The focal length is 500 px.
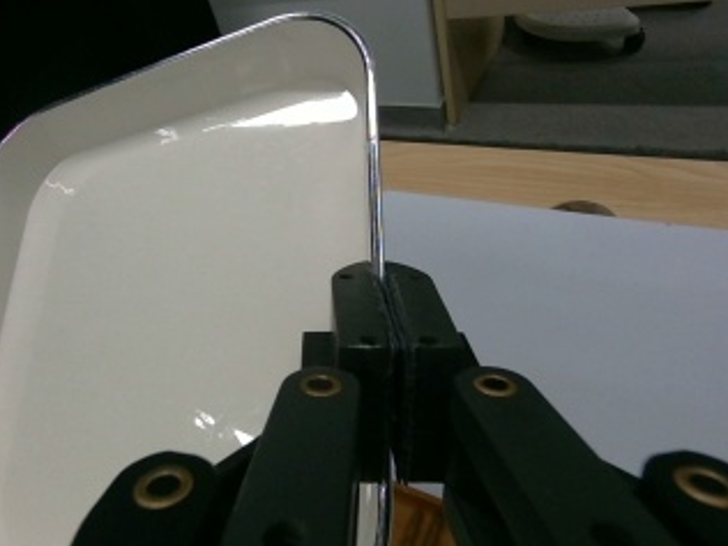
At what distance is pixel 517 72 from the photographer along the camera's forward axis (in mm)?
1665

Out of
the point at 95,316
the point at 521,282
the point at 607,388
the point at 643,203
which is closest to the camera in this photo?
the point at 95,316

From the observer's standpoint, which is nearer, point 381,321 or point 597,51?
point 381,321

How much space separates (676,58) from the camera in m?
1.51

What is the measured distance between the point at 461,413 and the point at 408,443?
1.3cm

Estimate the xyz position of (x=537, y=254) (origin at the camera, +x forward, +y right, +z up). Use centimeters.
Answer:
(33.1, 11.2, 1.2)

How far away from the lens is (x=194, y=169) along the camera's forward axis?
201 mm

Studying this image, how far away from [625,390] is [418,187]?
0.24m

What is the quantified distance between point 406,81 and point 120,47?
0.78m

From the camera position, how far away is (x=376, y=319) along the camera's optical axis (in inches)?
3.34

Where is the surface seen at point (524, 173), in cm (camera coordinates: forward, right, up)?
(42.0, 13.1, 8.2)

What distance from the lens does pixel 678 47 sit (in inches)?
61.06

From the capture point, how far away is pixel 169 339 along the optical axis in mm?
178

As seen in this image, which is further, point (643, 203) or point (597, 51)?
point (597, 51)

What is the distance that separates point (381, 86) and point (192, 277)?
57.08 inches

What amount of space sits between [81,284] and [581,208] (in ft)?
1.10

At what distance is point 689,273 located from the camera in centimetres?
29.8

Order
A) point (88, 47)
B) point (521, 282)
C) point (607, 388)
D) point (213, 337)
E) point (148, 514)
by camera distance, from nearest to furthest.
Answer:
1. point (148, 514)
2. point (213, 337)
3. point (607, 388)
4. point (521, 282)
5. point (88, 47)

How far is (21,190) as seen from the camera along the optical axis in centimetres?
22.3

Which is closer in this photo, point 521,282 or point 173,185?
point 173,185

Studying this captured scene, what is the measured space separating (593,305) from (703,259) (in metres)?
0.07

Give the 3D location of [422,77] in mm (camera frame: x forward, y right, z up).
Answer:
(1449, 167, 563)

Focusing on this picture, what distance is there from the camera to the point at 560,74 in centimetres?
159.5
